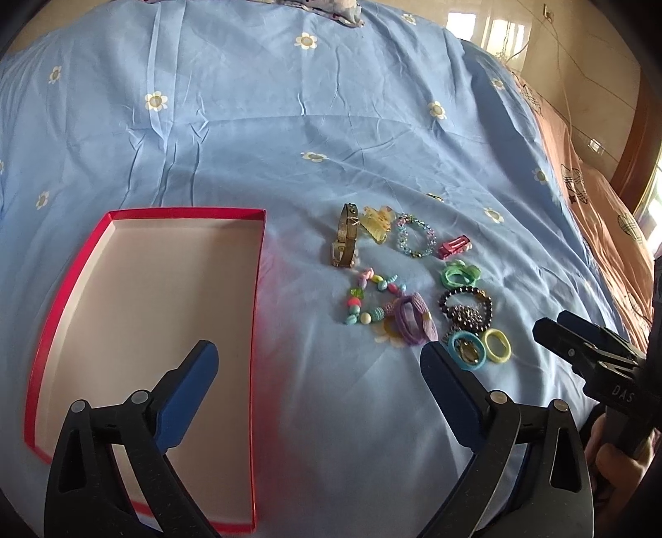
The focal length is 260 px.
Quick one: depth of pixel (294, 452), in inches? 5.4 in
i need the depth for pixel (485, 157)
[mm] 478 mm
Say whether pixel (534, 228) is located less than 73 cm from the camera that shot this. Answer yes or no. Yes
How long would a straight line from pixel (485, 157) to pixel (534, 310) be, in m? 0.428 m
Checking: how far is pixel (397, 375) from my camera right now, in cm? 18.3 cm
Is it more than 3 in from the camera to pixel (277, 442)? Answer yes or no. Yes
